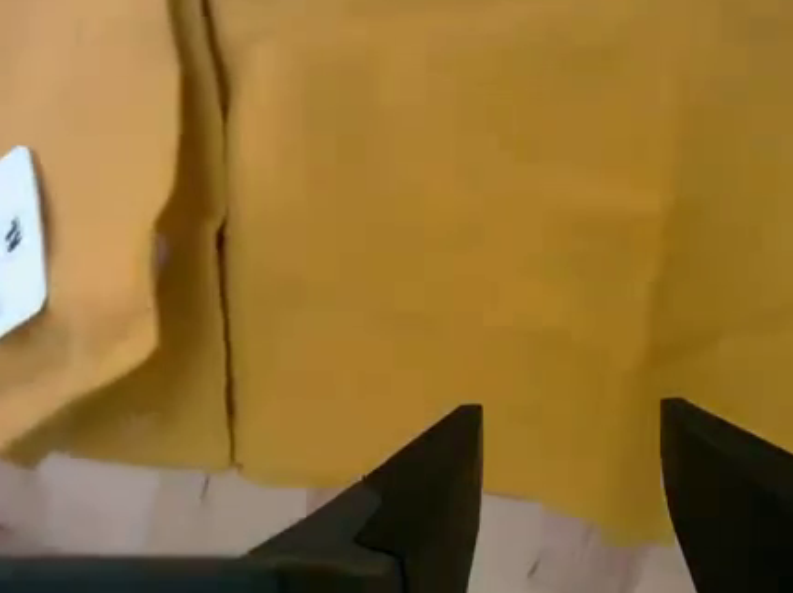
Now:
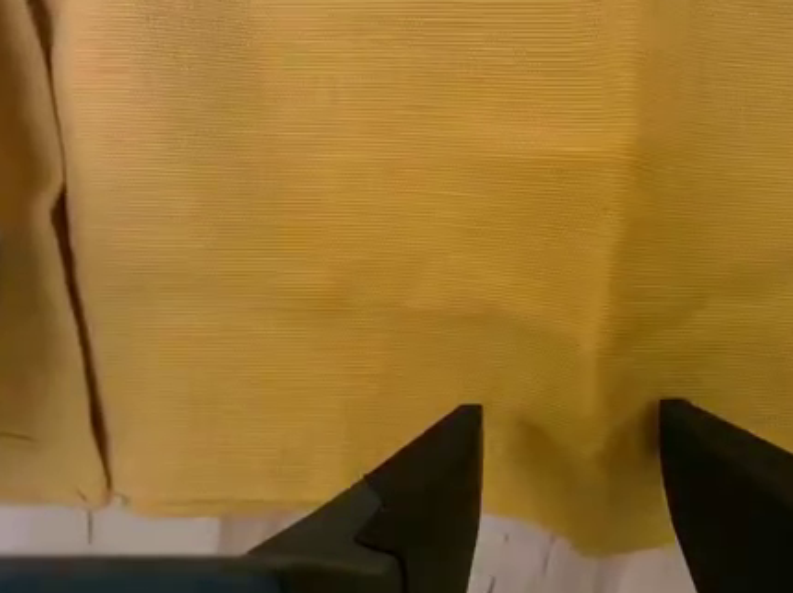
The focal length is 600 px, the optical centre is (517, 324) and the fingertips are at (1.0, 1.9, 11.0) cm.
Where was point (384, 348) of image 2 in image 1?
[464, 355]
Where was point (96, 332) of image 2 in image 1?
[237, 329]
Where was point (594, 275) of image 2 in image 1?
[636, 304]
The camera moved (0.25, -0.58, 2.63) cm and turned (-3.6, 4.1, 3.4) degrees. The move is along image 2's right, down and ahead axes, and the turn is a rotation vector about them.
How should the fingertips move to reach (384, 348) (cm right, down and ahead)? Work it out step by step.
Same point in image 1: (464, 355)
Lens distortion: small
Corrected for the turn = (464, 355) rotated by (3.6, -4.1, -3.4) degrees = (421, 322)
Disparity in x = 421 - 384 = 37 px
Pixels from centre = 421 - 517 = -96 px
Depth = (focal length * move right - pixels from centre * move ahead) / disparity = (600 * 0.25 - (-96) * 2.63) / 37 = (150 - (-252.48)) / 37 = 402.48 / 37 = 10.9 cm
Right of the camera = (x - centre x) * depth / focal length = (384 - 517) * 10.9 / 600 = -2.4 cm
Down from the camera = (y - centre y) * depth / focal length = (348 - 324) * 10.9 / 600 = 0.4 cm
From the fingertips = (right, down, depth) - fingertips = (-2.4, 0.4, 10.9) - (1.0, 1.9, 11.0) = (-3.4, -1.5, -0.1) cm
Would the fingertips close on that exact spot? maybe
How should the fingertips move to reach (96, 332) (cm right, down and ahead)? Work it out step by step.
Same point in image 1: (237, 329)
Lens distortion: small
Corrected for the turn = (237, 329) rotated by (3.6, -4.1, -3.4) degrees = (182, 309)
Disparity in x = 182 - 96 = 86 px
Pixels from centre = 182 - 517 = -335 px
Depth = (focal length * move right - pixels from centre * move ahead) / disparity = (600 * 0.25 - (-335) * 2.63) / 86 = (150 - (-881.05)) / 86 = 1031.05 / 86 = 12.0 cm
Right of the camera = (x - centre x) * depth / focal length = (96 - 517) * 12.0 / 600 = -8.4 cm
Down from the camera = (y - centre y) * depth / focal length = (332 - 324) * 12.0 / 600 = 0.2 cm
From the fingertips = (right, down, depth) - fingertips = (-8.4, 0.2, 12.0) - (1.0, 1.9, 11.0) = (-9.4, -1.7, 1.0) cm
Would the fingertips close on that exact spot? no
